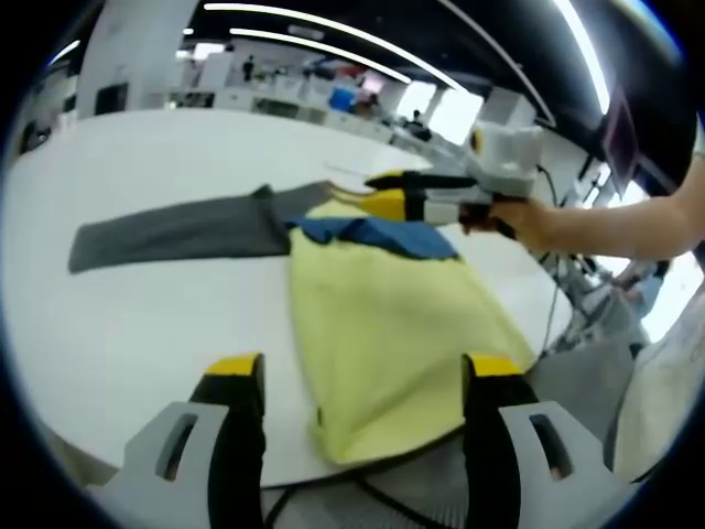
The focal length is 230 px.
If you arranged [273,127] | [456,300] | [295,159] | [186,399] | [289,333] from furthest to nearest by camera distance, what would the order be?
[273,127], [295,159], [456,300], [289,333], [186,399]

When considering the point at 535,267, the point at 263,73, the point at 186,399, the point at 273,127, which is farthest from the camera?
the point at 263,73

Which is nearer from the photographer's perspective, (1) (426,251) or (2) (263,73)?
(1) (426,251)

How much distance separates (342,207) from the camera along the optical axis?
1.308ft

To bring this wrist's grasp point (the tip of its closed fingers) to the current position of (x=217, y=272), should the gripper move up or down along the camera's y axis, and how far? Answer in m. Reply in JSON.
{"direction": "up", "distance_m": 0.035}

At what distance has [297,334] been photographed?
192 millimetres

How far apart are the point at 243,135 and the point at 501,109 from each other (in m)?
4.653

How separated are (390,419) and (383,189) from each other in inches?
9.28

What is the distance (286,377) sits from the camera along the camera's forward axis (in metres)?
0.160

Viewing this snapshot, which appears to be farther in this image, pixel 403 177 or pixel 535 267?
pixel 535 267

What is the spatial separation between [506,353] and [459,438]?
0.515 ft

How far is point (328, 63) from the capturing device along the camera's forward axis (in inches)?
188.32

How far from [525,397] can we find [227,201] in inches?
14.72

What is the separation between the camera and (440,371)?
0.683ft

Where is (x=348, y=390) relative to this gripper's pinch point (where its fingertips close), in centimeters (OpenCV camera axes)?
(-0.8, 5.3, 3.7)

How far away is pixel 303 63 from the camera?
14.763 feet

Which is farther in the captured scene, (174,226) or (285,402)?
(174,226)

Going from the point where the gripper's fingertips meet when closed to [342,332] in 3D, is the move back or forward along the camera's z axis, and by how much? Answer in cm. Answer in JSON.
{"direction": "forward", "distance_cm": 8.0}

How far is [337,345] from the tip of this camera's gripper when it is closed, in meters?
0.073

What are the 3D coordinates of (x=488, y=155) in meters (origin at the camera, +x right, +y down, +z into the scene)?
(0.118, -0.095, 0.182)

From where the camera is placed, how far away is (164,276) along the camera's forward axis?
17.0cm

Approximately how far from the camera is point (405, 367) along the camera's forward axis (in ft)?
0.652

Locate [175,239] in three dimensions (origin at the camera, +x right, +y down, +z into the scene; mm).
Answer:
(-214, -21, 206)

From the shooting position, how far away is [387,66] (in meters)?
5.084

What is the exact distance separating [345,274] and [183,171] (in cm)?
35.4

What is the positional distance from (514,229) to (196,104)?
12.710 feet

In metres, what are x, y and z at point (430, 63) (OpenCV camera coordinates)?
(1.620, -4.622, 3.976)
